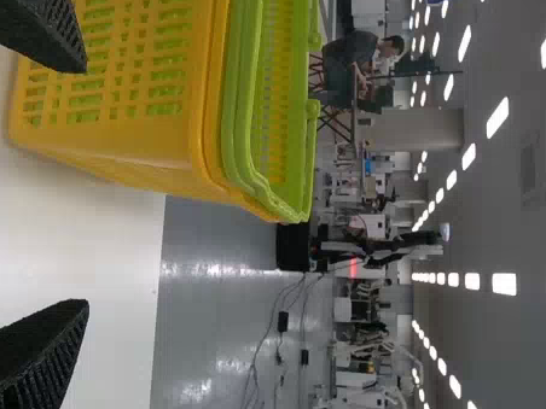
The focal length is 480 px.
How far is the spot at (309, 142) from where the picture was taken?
About 54.4 cm
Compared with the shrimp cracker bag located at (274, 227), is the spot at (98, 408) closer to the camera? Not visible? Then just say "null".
null
